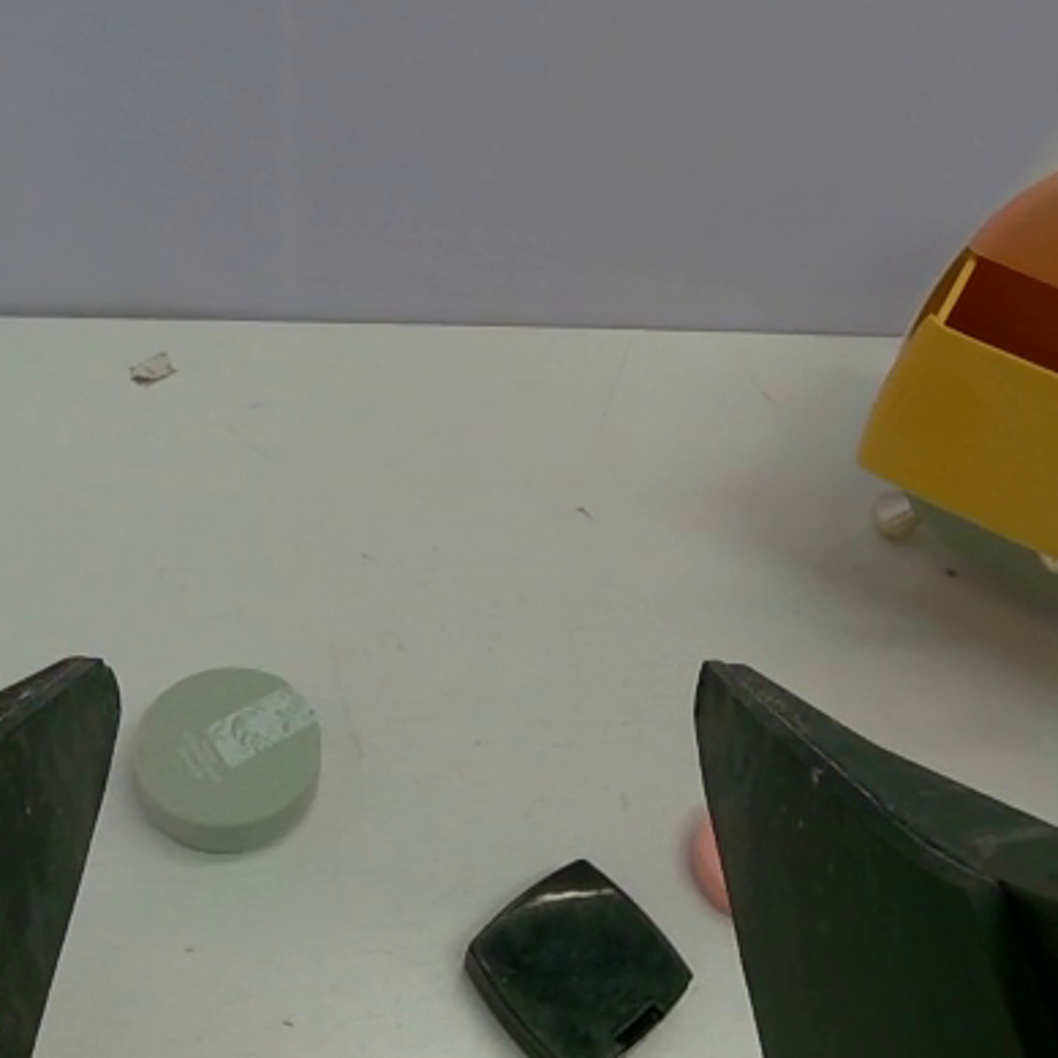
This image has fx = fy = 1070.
Input: Give your best guess for how wide the shiny black square compact at 580,972 is. Round it.
Output: 7 centimeters.
Input: What's the distance to the shiny black square compact at 580,972 from the camera position? Round it.
Output: 40 centimeters.
Input: How far back from the lens is the matte sage round compact at 229,754? Round it.
Output: 43 centimeters.
